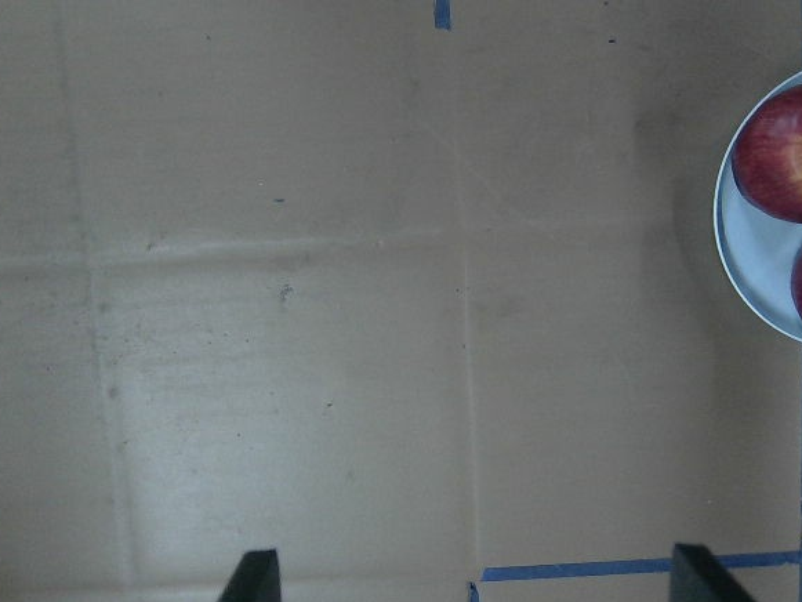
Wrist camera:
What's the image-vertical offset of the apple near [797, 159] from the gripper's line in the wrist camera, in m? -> up 0.130 meters
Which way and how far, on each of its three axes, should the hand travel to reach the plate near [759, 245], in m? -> right 0.206 meters, up 0.085 meters, forward 0.268 meters
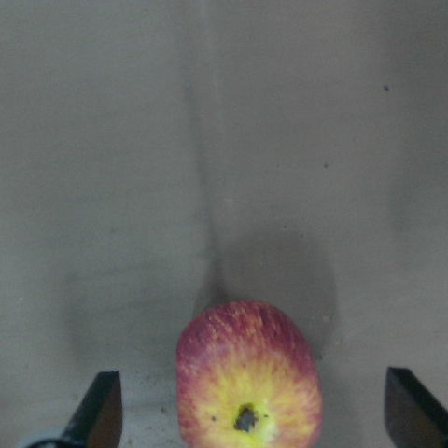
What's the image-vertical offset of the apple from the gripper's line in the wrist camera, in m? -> down 0.004 meters
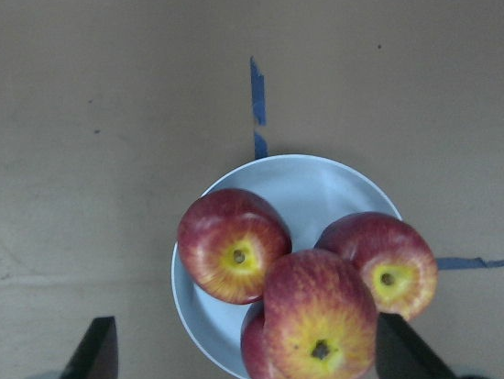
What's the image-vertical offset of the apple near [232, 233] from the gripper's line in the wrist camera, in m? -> up 0.007 meters
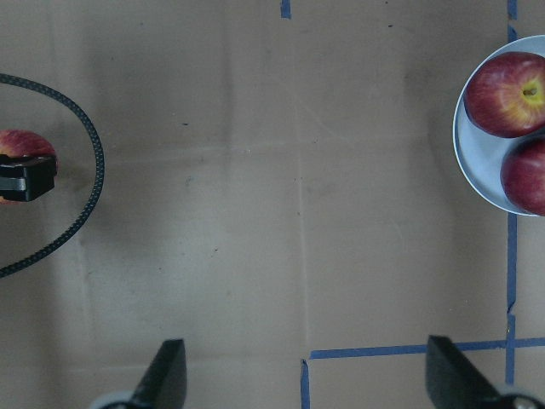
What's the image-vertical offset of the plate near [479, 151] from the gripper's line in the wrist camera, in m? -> up 0.085 meters
